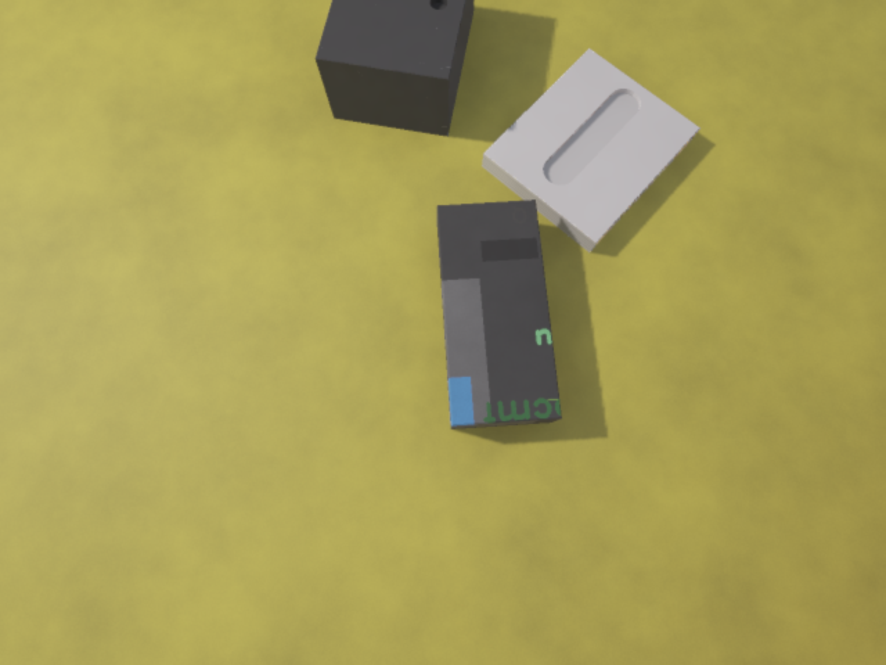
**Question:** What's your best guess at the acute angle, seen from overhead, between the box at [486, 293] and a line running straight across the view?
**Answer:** 86°.

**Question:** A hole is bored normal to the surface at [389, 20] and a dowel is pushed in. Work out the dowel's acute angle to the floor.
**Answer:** 90°.

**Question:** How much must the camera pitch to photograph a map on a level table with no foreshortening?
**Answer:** 14°.

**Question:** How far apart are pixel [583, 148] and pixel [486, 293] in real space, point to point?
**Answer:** 13 cm.

